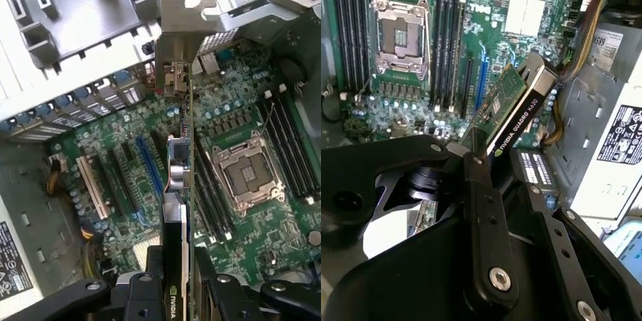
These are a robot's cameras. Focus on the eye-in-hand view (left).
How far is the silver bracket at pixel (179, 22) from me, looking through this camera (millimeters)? 131 mm
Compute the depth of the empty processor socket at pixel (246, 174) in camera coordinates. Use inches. 16.3 in
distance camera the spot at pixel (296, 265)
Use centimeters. 41.8 cm
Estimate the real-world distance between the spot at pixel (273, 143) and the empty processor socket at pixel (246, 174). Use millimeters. 55 mm
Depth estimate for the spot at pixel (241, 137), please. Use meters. 0.413 m
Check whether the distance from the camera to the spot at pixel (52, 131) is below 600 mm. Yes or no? yes
